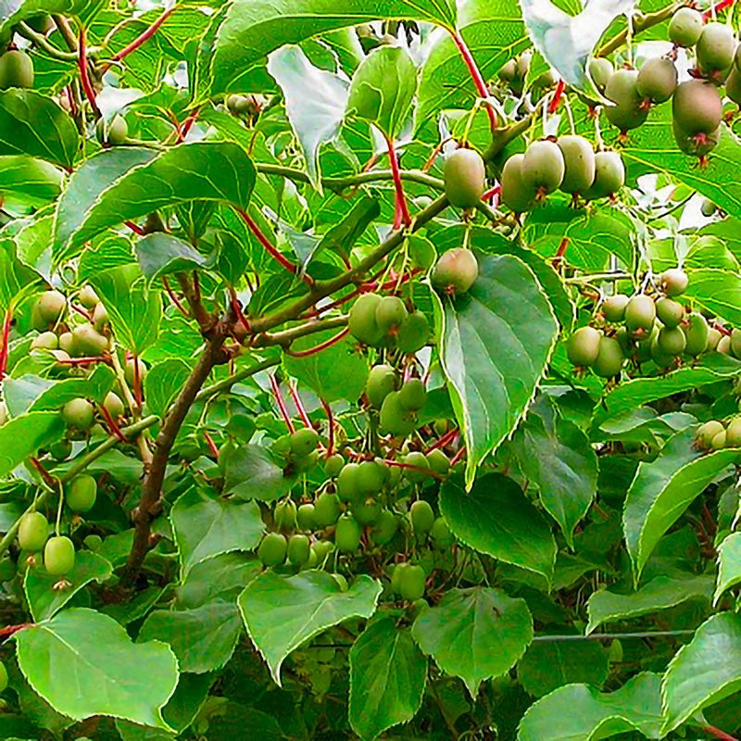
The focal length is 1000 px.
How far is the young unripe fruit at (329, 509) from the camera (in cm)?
95.8
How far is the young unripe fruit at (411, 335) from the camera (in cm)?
73.4
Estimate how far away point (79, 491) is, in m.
0.967
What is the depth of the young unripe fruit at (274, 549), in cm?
96.8
